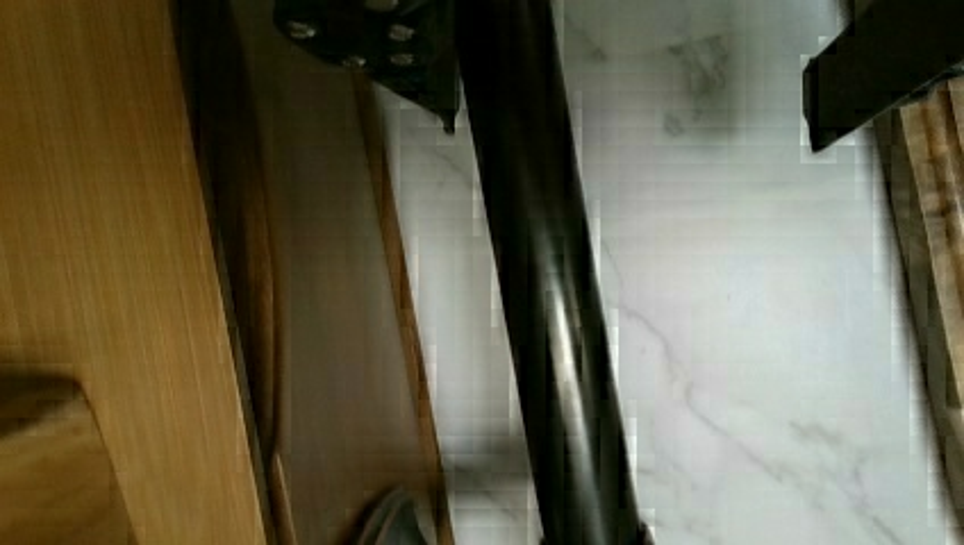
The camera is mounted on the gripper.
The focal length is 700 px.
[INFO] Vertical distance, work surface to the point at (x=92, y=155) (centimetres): 12.7
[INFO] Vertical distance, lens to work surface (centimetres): 22.9
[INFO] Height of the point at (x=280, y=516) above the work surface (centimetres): 12.0
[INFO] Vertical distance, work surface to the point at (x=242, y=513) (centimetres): 12.7
